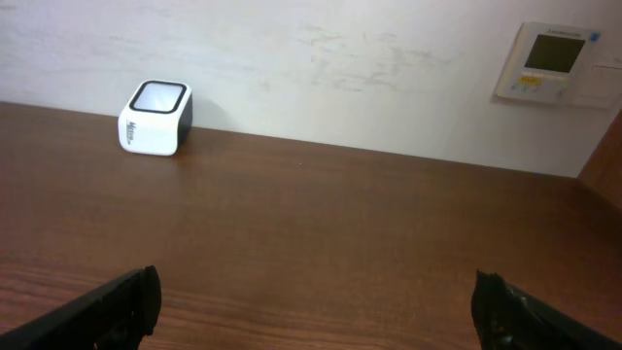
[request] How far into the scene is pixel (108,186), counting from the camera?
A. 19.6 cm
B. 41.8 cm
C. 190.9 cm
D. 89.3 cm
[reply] B
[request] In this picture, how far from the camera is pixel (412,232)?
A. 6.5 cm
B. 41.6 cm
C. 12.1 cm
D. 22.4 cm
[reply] B
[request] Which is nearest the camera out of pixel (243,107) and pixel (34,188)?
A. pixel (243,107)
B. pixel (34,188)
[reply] B
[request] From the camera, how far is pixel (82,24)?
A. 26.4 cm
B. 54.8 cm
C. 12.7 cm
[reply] B
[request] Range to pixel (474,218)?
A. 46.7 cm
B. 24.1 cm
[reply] A
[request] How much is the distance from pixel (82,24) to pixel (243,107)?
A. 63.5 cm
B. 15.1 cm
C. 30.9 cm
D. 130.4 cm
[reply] C
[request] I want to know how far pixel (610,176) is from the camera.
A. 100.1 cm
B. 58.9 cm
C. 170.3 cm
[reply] B
